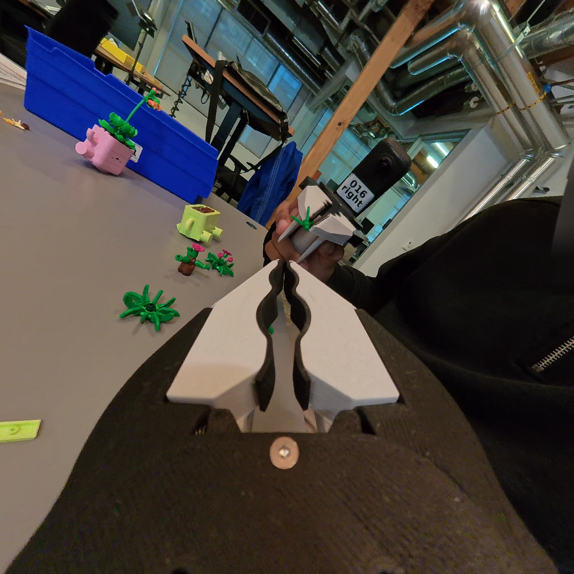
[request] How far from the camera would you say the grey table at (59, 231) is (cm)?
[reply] 22.0 centimetres.
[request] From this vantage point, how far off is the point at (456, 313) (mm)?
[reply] 293 millimetres.
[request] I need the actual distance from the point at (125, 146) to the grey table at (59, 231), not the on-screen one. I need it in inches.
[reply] 8.4 inches.
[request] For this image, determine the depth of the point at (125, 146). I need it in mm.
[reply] 361 millimetres.
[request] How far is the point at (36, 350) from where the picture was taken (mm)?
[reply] 138 millimetres.
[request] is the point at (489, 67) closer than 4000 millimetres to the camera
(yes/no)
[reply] Yes.
